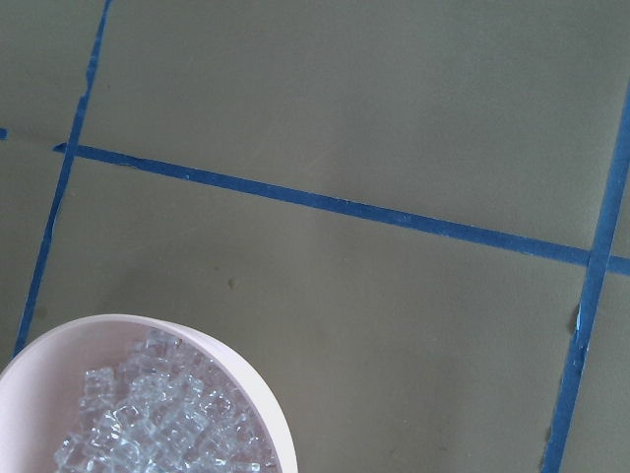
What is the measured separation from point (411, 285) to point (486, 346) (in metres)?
0.06

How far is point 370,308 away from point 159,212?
0.594 feet

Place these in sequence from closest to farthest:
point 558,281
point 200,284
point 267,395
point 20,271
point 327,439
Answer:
point 267,395
point 558,281
point 327,439
point 200,284
point 20,271

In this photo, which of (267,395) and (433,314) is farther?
(433,314)

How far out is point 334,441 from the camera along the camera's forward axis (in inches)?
12.33

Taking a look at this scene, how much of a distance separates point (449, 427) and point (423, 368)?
0.04 meters

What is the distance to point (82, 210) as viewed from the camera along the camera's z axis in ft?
1.24

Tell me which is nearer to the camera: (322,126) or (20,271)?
(322,126)

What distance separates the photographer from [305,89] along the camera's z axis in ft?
1.11

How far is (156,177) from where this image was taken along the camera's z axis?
363 millimetres

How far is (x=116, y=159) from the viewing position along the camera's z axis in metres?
0.37

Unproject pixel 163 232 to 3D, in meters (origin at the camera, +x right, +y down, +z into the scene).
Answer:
(-0.119, -0.002, 0.357)

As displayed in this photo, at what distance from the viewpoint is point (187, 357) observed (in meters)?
0.30

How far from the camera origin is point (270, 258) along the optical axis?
33.4 centimetres

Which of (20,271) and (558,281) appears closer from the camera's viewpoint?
(558,281)

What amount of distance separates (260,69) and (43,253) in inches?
9.39

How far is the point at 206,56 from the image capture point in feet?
1.18

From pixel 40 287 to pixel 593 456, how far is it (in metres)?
0.42

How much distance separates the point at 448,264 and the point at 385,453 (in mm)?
134

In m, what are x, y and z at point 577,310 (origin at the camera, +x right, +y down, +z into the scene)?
(0.164, 0.047, 0.283)

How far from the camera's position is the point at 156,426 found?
0.967 ft

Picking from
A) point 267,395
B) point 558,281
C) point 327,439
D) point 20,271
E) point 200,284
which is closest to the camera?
point 267,395

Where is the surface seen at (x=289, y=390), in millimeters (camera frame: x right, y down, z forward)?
(-18, 111, 323)
